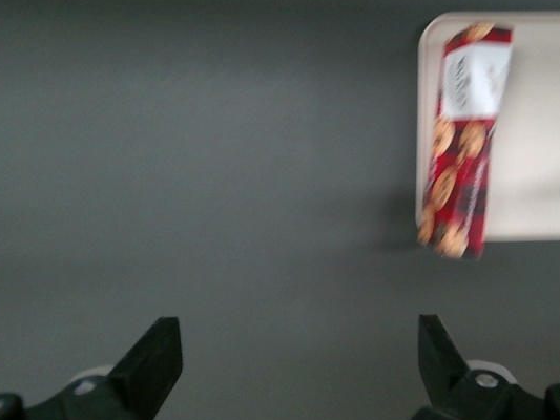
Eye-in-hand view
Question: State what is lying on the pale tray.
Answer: A red and white packet with cookies pictured on it is lying partly on the tray.

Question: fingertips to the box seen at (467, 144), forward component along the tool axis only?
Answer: Approx. 0.285 metres.

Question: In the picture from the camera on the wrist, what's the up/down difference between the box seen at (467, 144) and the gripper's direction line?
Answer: It's 0.052 metres up.

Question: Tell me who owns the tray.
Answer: I can't tell from the photo.

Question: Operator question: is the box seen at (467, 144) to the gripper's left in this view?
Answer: no

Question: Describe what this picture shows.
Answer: A red and white packet with cookies pictured on it lies partly on a pale tray on a dark grey surface, with two black gripper fingers at the bottom edge.

